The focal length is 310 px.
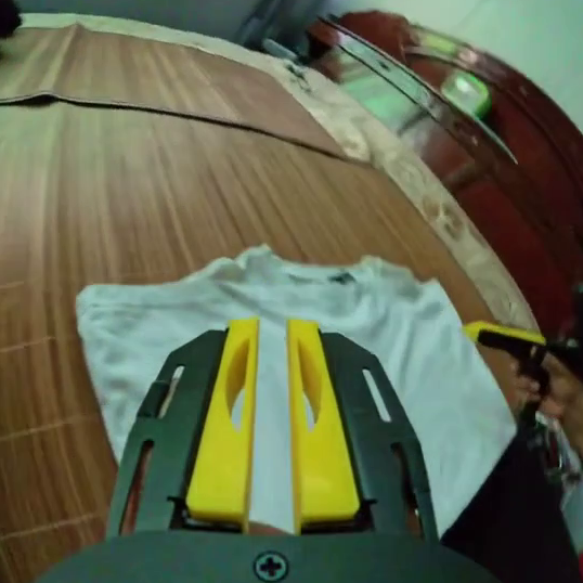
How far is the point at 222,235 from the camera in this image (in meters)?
0.42

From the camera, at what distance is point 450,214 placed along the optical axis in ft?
3.38

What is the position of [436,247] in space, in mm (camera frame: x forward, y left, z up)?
(885, -441, 141)

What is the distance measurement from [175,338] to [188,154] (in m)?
0.37

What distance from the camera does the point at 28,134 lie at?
13.19 inches

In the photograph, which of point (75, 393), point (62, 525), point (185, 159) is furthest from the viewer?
point (185, 159)

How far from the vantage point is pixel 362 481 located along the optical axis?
0.06m

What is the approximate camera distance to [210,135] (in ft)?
1.89

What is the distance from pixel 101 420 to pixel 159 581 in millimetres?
224

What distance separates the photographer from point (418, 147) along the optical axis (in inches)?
47.15

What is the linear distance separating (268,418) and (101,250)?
257 millimetres

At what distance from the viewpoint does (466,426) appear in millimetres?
440

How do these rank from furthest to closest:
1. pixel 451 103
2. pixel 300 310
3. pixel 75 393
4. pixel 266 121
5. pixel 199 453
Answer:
pixel 451 103, pixel 266 121, pixel 300 310, pixel 75 393, pixel 199 453

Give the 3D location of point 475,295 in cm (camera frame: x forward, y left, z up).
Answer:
(84.4, -55.7, 0.1)

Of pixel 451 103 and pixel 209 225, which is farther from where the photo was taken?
pixel 451 103

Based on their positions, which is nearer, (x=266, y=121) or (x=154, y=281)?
(x=154, y=281)

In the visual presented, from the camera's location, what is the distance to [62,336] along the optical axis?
0.23m

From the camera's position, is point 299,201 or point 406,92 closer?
point 299,201

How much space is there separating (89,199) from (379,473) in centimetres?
42.1

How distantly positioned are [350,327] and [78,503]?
37.3 centimetres

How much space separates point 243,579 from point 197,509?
0.82 inches

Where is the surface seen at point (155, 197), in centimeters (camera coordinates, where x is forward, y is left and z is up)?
(39.7, 18.8, 13.6)

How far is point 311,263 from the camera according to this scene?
0.49 meters
